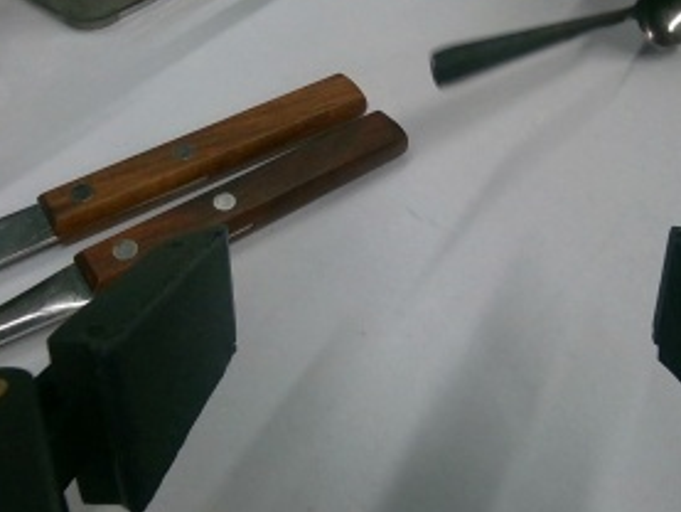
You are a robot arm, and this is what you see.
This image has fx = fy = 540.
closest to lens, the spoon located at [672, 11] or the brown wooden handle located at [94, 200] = The brown wooden handle
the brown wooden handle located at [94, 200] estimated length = 10 centimeters
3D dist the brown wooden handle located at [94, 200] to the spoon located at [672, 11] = 23 centimeters
